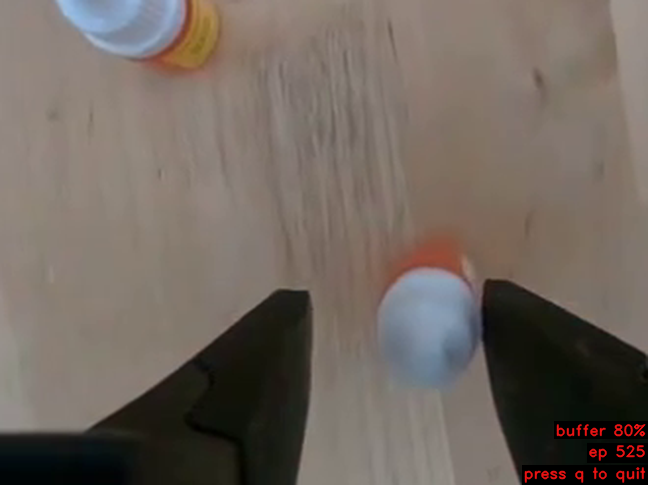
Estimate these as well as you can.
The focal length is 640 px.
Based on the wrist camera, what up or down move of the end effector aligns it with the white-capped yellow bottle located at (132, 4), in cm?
up: 4.9 cm
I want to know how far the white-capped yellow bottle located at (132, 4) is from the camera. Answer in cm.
9.4 cm
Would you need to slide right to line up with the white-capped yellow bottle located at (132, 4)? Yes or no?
no
